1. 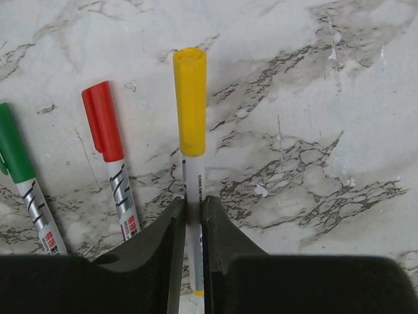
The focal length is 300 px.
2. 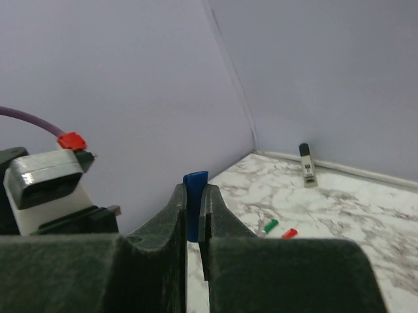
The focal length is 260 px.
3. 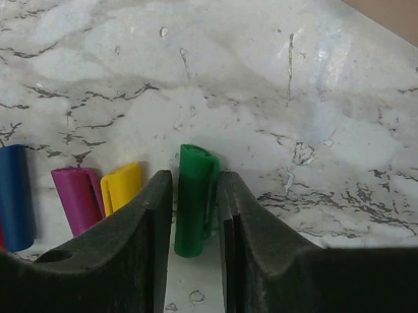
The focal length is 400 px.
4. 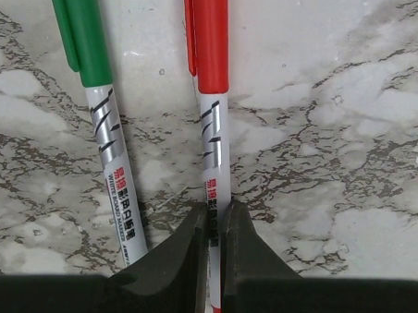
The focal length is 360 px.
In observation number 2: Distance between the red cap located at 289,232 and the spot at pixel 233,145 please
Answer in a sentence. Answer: I get 45.7 centimetres.
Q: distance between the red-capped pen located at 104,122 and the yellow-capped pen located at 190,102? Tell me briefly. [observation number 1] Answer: 6.4 centimetres or so.
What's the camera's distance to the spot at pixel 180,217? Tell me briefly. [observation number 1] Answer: Estimated at 11.9 centimetres.
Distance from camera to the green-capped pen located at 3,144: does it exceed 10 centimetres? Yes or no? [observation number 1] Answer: Yes.
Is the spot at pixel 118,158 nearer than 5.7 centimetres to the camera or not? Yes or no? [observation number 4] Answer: No.
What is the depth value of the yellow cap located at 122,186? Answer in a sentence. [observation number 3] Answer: The yellow cap located at 122,186 sits about 14.8 centimetres away.
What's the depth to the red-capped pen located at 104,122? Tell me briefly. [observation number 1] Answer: About 15.3 centimetres.
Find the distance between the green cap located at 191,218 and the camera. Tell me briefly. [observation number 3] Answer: Depth: 15.1 centimetres.
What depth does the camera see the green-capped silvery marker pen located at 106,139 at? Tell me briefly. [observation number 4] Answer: 13.7 centimetres.
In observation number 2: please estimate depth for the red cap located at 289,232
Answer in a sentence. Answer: Its depth is about 53.5 centimetres.
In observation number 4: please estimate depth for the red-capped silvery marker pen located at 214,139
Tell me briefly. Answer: Approximately 13.6 centimetres.
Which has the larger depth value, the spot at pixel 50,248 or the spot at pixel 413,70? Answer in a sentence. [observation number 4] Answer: My answer is the spot at pixel 50,248.
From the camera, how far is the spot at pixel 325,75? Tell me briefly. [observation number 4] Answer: Estimated at 13.5 centimetres.
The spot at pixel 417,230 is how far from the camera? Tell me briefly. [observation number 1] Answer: 18.7 centimetres, roughly.
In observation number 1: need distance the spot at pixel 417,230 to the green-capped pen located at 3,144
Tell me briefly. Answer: Best guess: 25.0 centimetres.
